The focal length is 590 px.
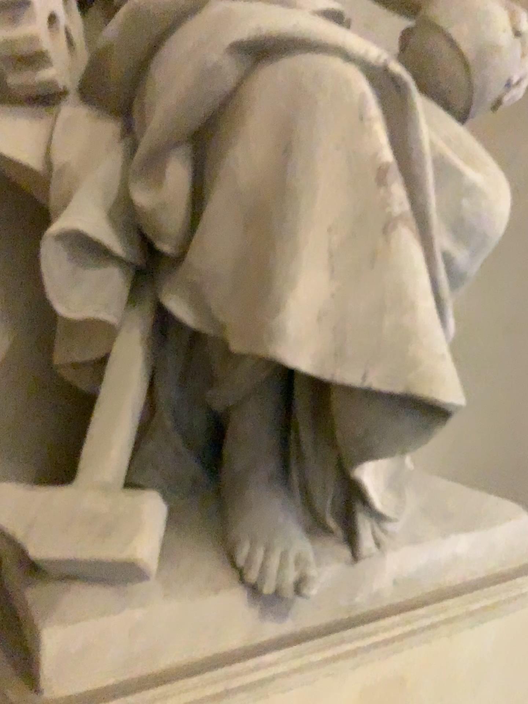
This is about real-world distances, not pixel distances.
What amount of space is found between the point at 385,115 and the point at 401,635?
1134 millimetres

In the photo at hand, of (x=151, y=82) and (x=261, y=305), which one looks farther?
(x=151, y=82)

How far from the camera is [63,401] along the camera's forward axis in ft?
6.69

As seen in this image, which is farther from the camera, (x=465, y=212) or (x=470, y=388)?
(x=470, y=388)

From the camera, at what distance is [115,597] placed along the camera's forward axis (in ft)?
3.73

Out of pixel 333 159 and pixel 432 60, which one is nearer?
pixel 333 159

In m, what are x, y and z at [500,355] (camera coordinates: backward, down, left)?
(-2.58, 0.02, -1.02)

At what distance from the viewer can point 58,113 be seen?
1488 millimetres

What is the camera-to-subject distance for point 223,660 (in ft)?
3.90

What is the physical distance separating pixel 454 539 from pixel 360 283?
0.97m

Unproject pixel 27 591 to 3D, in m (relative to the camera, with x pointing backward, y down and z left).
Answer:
(-1.17, 0.47, 0.47)

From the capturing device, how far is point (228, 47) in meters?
1.08

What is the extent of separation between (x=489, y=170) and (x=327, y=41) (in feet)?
1.97

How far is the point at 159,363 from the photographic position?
60.0 inches

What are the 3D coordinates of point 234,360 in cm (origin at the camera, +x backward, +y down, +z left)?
(-122, 2, 6)

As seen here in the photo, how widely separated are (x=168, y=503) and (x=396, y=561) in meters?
0.59

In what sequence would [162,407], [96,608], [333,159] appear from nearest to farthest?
[333,159], [96,608], [162,407]

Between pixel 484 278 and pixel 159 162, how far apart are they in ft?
6.14

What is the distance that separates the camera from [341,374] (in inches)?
37.0

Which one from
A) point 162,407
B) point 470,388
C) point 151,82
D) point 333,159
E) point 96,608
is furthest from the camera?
point 470,388

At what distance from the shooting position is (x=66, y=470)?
200 centimetres

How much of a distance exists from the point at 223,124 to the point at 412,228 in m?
0.41

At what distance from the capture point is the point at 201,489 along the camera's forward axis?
1531 mm
